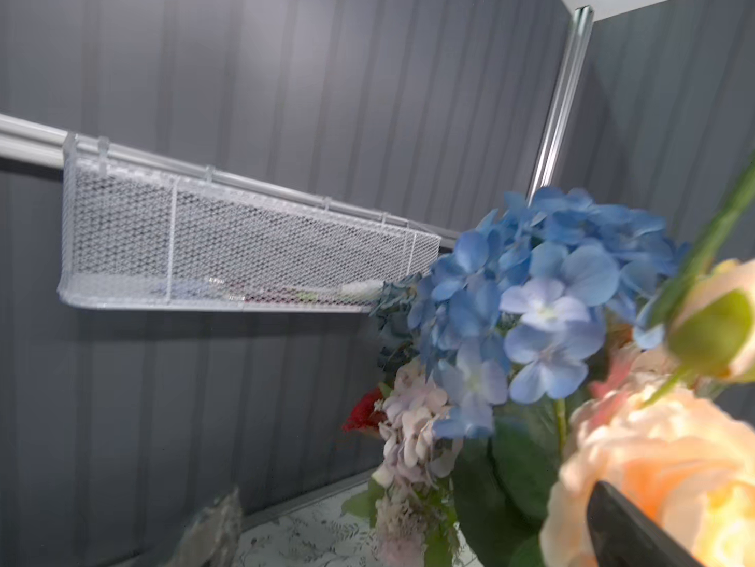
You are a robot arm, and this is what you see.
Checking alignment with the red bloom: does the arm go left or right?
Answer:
left
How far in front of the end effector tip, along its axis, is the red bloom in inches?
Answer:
8.7
